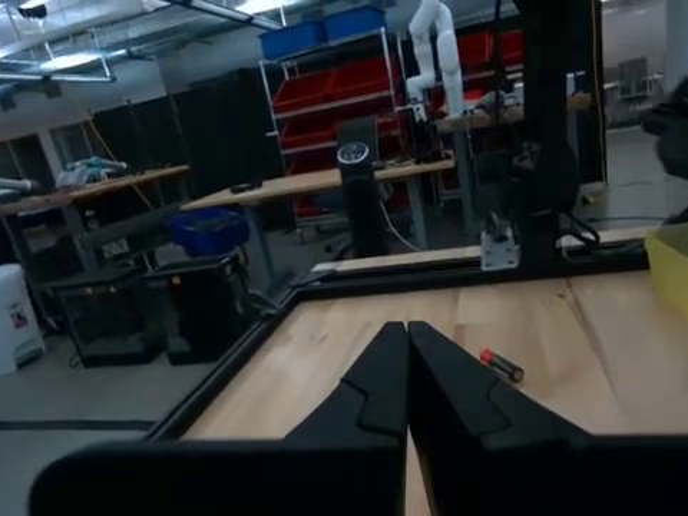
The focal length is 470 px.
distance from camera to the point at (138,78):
512.4 centimetres
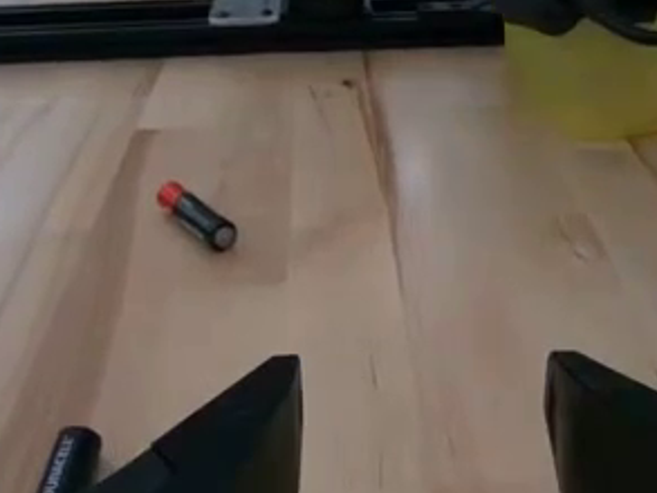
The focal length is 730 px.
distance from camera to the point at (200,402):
25.4 centimetres
